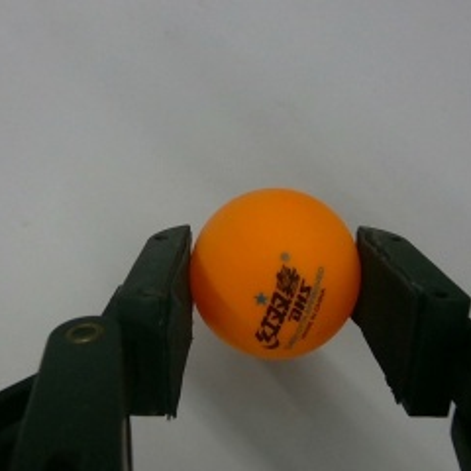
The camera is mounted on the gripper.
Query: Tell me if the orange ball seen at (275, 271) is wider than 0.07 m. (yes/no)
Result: no
